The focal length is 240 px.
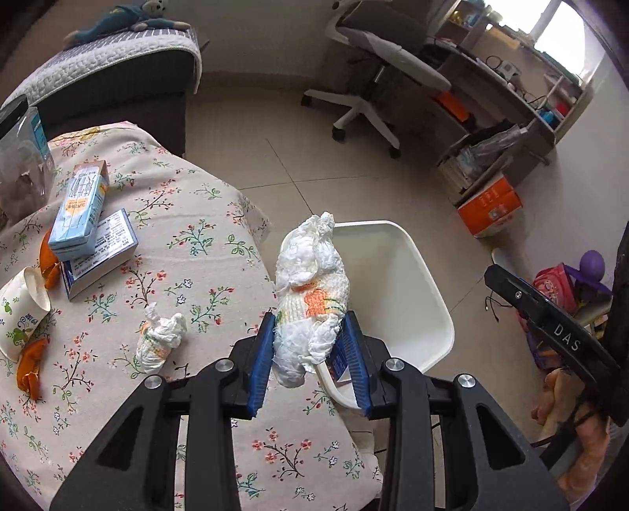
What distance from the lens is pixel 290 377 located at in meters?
0.104

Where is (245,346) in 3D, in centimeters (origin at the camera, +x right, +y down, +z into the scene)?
(-2.5, 3.4, 8.9)

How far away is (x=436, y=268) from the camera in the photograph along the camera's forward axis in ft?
2.565

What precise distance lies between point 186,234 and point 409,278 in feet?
1.077

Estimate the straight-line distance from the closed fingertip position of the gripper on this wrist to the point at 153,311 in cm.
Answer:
13.0

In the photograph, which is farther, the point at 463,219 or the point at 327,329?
the point at 463,219

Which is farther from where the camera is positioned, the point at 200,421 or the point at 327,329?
the point at 327,329

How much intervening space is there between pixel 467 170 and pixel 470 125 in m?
0.360

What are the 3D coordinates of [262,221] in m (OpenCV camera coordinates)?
(-0.087, -0.070, 0.436)

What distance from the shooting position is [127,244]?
0.625 feet

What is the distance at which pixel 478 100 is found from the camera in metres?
0.949

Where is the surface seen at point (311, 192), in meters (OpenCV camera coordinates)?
(0.007, -0.213, 0.736)

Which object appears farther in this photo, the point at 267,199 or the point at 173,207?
the point at 267,199

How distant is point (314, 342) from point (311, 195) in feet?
2.181

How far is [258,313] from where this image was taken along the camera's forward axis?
22.9cm

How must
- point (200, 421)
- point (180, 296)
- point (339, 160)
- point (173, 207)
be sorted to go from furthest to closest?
point (339, 160), point (173, 207), point (180, 296), point (200, 421)

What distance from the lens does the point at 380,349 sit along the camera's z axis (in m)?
0.086

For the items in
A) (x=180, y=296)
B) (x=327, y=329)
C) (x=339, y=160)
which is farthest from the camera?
(x=339, y=160)

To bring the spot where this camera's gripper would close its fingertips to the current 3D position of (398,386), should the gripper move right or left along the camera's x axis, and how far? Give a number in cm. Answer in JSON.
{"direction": "right", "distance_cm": 2.8}

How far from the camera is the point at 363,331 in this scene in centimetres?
48.8

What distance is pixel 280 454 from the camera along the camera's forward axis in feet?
0.542

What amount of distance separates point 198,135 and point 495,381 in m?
1.413

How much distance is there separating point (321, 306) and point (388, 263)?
0.313 metres

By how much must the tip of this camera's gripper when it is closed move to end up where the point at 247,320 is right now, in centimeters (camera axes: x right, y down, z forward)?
(-5.9, 2.3, 9.1)

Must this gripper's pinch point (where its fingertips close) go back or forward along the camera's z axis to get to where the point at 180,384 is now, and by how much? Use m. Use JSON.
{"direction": "back", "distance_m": 0.062}

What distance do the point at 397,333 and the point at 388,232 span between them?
183 mm

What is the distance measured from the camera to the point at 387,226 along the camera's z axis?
1.190ft
